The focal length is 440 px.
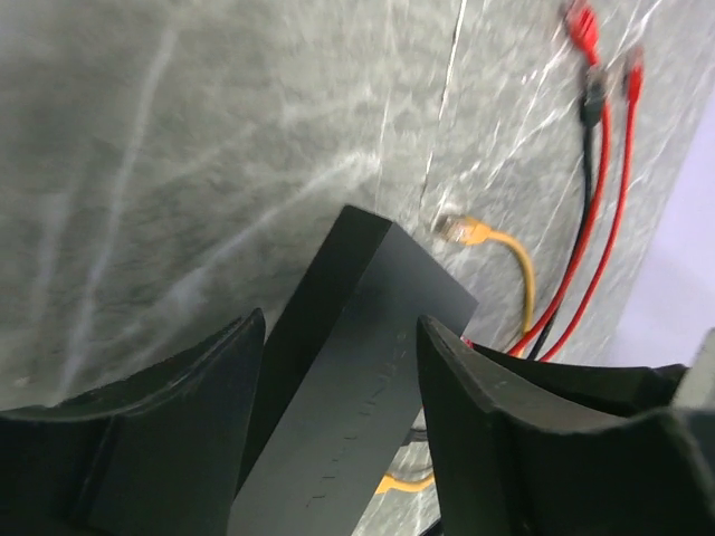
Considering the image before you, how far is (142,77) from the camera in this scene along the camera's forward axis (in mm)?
109

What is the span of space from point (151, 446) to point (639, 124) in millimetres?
479

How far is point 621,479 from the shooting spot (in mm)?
40

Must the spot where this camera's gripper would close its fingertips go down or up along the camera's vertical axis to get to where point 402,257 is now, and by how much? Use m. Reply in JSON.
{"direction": "up", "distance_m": 0.023}

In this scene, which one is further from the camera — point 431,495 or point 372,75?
point 431,495

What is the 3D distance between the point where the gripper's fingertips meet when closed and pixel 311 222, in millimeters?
40

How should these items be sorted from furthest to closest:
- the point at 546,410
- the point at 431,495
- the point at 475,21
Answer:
the point at 431,495
the point at 475,21
the point at 546,410

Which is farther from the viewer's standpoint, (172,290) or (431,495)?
(431,495)

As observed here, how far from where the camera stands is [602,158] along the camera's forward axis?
13.88 inches

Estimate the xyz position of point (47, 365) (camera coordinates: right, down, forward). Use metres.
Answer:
(-0.083, 0.026, 0.117)

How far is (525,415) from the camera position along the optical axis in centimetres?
6.6

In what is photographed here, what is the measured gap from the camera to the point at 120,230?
11.8cm

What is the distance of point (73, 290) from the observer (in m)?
0.115

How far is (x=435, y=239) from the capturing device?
227 mm

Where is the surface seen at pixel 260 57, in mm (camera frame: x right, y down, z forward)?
(-28, -63, 128)

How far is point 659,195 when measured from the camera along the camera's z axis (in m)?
0.573

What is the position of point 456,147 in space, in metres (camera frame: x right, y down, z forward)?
(0.049, -0.060, 0.212)

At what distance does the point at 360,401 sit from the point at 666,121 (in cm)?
49.1

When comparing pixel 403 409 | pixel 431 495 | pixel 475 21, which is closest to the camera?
pixel 475 21

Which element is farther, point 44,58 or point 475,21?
point 475,21

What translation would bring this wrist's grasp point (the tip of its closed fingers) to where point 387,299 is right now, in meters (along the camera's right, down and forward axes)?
(0.018, -0.006, 0.022)

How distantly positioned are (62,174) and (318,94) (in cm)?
8.1

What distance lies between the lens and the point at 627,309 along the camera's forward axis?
0.714 metres

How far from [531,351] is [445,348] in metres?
0.334

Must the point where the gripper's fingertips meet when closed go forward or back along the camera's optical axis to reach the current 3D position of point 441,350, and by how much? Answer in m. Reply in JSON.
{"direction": "back", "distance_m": 0.042}

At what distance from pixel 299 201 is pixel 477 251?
0.144 m

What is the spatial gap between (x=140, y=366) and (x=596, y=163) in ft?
1.200
